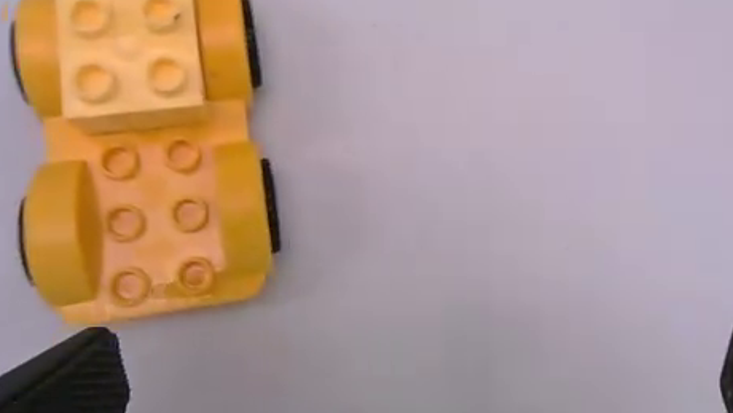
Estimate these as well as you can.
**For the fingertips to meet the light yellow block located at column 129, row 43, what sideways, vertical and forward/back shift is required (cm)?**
7.0 to the left, 2.6 up, 7.3 forward

